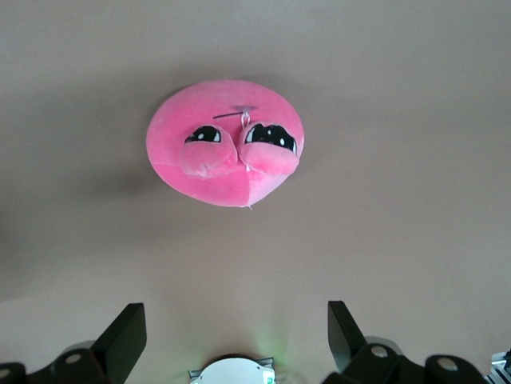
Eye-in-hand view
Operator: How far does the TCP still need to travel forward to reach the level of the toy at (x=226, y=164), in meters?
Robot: Approximately 0.101 m.
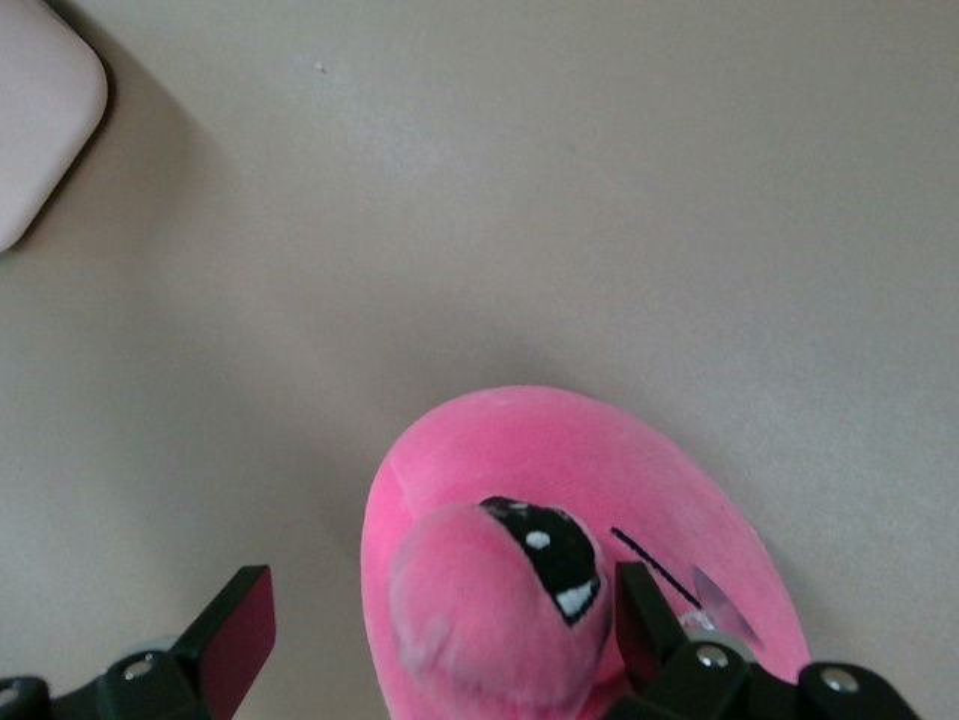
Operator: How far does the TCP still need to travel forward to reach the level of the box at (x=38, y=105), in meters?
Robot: Approximately 0.263 m.
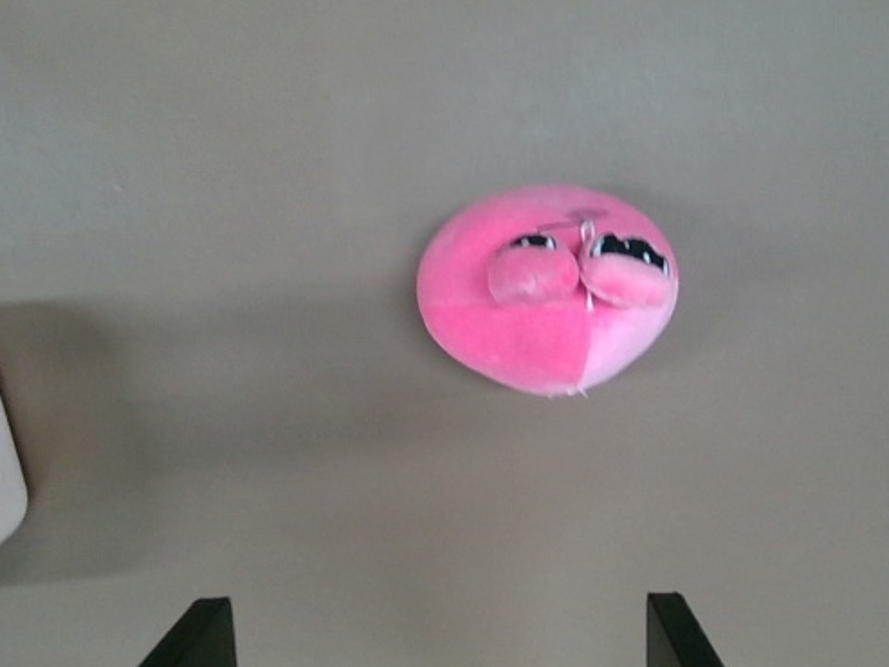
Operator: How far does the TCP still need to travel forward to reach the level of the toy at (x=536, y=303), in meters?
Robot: Approximately 0.258 m.
